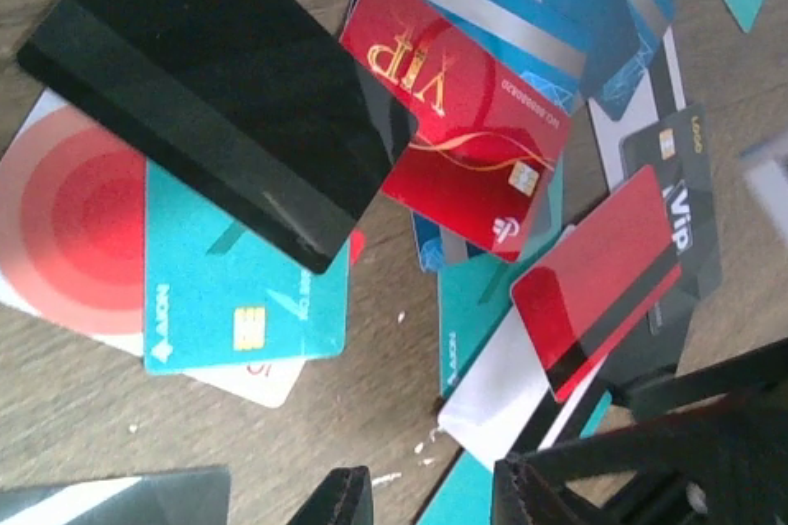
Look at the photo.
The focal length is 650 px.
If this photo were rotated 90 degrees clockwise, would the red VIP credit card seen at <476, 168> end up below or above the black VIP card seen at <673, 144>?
Above.
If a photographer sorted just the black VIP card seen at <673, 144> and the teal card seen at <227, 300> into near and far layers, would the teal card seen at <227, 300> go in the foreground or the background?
The foreground.
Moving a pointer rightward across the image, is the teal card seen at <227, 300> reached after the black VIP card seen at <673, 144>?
No.
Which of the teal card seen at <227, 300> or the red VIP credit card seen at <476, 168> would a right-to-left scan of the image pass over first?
The red VIP credit card.
